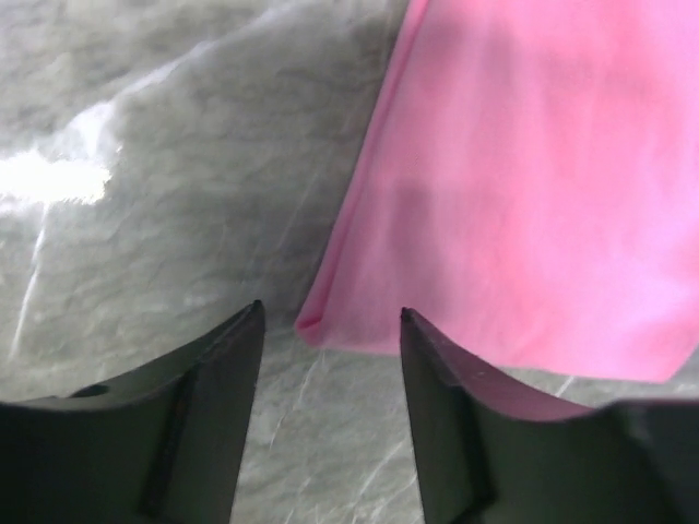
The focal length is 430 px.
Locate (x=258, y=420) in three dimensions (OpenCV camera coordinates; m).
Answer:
(-0.039, 0.067, 0.184)

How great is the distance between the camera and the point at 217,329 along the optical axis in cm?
11.8

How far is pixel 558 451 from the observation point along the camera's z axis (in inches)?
1.70

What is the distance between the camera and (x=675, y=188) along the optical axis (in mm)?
189

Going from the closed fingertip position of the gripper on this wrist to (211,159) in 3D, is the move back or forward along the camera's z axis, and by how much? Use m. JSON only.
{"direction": "back", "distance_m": 0.020}

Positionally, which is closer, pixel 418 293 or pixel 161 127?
pixel 161 127

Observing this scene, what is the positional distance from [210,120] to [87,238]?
0.05m

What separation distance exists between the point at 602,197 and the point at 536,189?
3.5cm

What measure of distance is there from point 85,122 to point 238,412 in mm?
89

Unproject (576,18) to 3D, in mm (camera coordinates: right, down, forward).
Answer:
(75, -81, 138)

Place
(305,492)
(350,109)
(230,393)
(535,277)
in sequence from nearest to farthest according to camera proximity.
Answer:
(230,393)
(350,109)
(535,277)
(305,492)

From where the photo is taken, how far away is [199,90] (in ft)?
0.39

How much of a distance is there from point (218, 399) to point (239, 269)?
5.9 cm

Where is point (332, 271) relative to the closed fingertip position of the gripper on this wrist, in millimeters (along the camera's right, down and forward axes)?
(0, -15, 11)

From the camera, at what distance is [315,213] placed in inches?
5.82

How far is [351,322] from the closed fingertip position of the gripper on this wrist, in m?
0.03

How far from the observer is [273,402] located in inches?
7.16

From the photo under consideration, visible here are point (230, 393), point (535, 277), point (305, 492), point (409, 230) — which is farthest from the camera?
point (305, 492)

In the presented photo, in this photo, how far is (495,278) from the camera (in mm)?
181

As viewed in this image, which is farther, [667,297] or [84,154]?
[667,297]

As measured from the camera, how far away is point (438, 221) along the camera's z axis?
0.532 feet

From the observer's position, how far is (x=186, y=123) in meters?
0.12

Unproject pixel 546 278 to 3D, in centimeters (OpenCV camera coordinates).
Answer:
(8.9, 0.6, 19.0)

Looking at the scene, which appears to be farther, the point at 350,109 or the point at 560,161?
the point at 560,161

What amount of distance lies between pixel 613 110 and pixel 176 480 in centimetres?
18.3

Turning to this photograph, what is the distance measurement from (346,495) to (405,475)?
0.113 feet

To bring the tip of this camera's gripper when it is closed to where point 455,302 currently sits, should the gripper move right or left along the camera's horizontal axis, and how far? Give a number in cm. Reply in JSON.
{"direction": "right", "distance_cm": 5.2}
